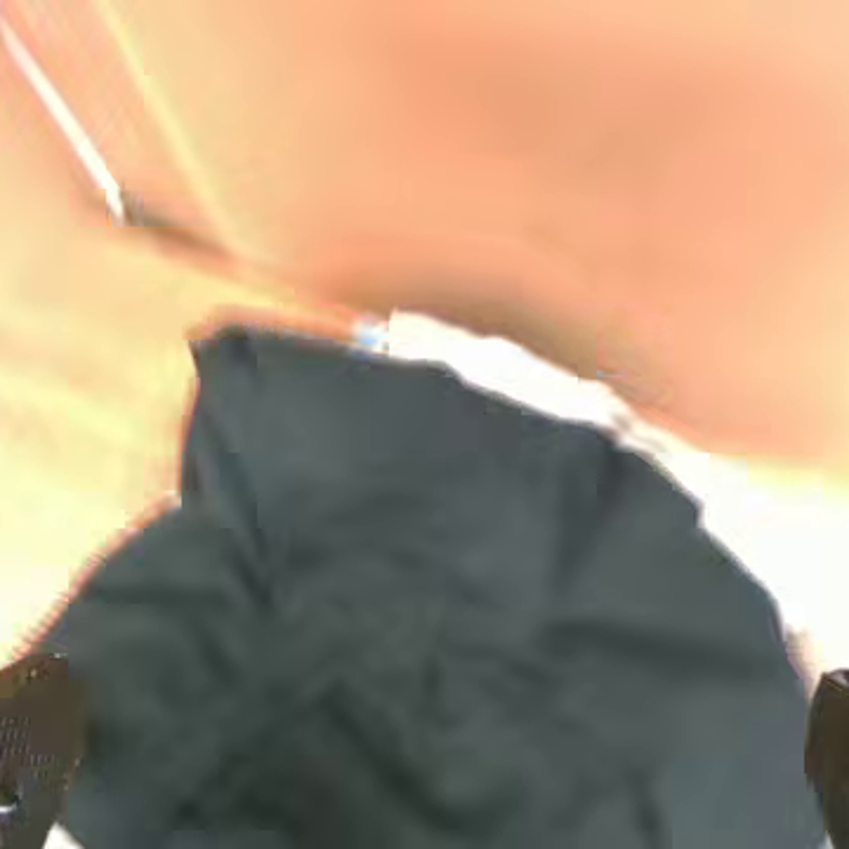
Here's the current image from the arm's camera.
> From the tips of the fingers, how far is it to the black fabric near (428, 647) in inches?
6.9
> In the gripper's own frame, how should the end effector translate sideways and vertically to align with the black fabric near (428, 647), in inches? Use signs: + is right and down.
-0.3, 4.5
